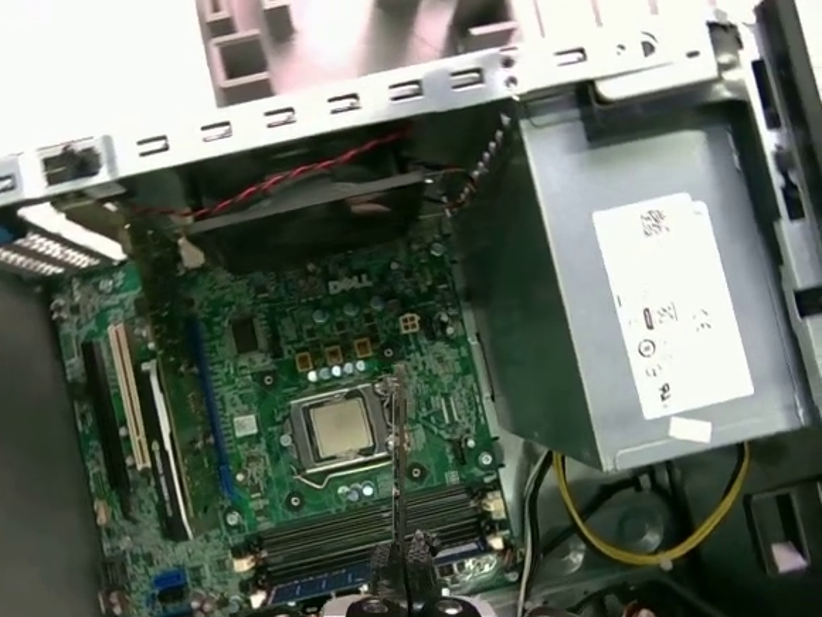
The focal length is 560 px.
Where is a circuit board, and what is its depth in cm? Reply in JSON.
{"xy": [234, 397], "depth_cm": 34.2}
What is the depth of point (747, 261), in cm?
20.6
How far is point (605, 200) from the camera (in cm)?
20.7
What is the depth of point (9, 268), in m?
0.301
